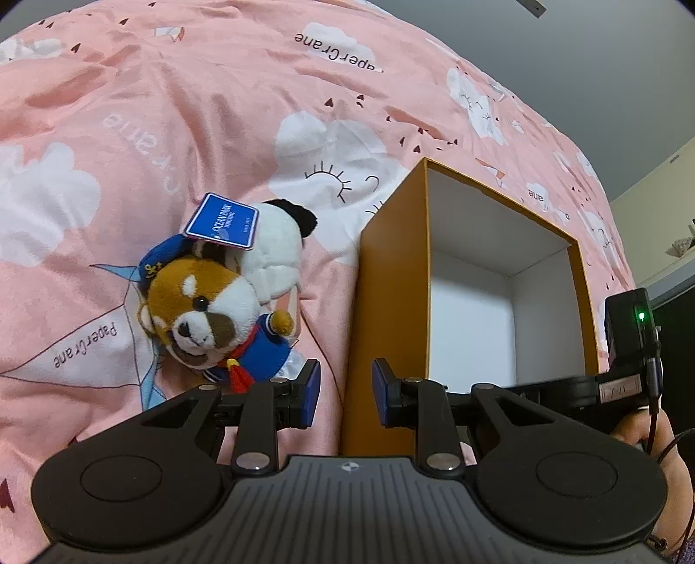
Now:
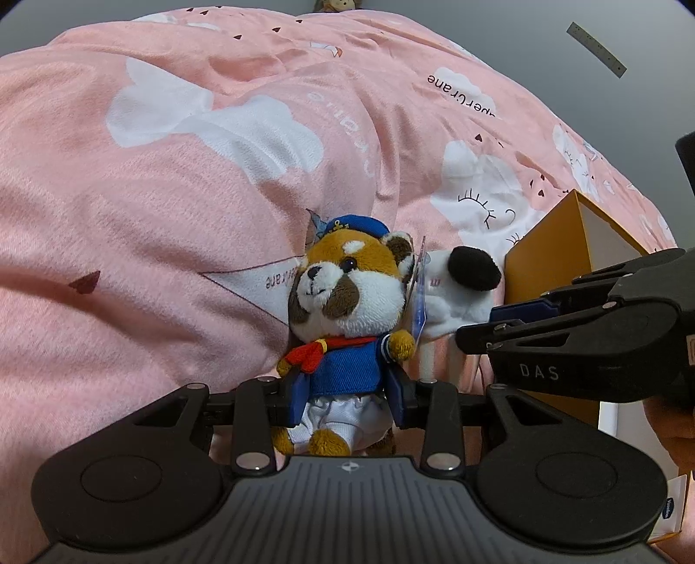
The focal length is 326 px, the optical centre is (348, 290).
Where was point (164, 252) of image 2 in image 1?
out of view
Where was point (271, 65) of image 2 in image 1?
[98, 75]
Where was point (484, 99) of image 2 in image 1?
[361, 50]
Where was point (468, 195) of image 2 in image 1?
[319, 169]
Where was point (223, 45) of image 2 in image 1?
[39, 79]
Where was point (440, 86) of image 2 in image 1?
[309, 43]
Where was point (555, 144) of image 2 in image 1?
[449, 89]
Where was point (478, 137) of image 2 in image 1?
[329, 102]
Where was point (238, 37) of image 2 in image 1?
[76, 47]
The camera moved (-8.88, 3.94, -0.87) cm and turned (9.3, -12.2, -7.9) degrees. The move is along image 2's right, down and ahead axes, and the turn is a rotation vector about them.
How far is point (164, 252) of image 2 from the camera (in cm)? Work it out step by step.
In image 1: out of view, so can't triangulate
Estimated depth ~ 9.8 cm
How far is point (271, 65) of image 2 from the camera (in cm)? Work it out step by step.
In image 1: (98, 75)
Lens distortion: too large to triangulate
Estimated depth ~ 28.4 cm
